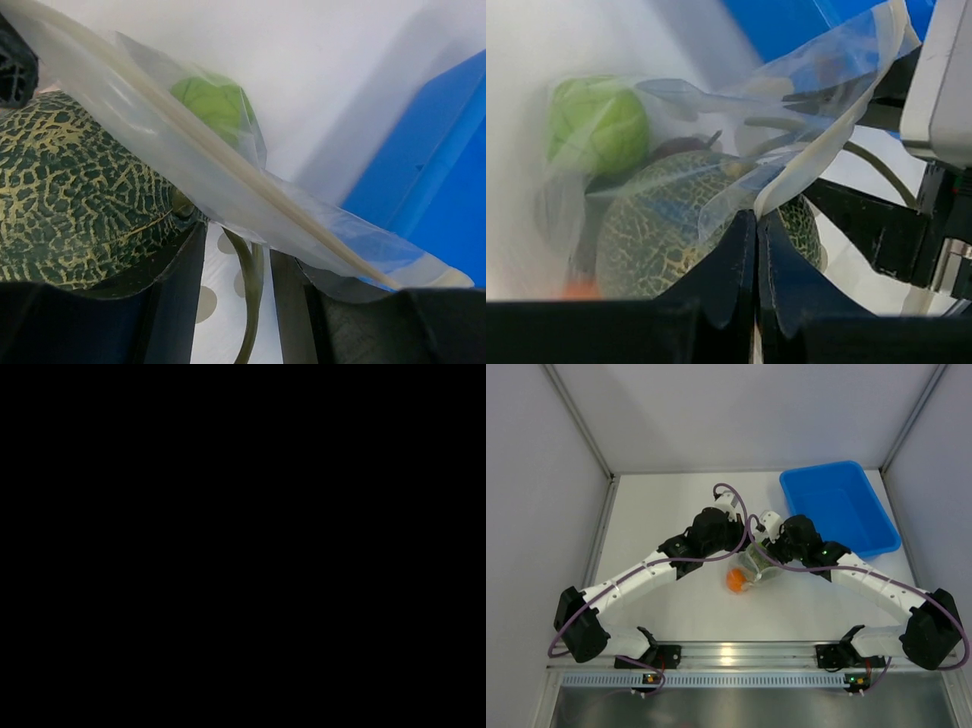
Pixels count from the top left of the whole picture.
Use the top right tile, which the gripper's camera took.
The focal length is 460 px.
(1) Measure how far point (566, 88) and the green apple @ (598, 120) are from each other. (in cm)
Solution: I get 4.6 centimetres.
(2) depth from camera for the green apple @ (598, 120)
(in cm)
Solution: I'd estimate 30.7 centimetres.
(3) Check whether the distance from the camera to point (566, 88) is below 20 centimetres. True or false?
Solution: False.
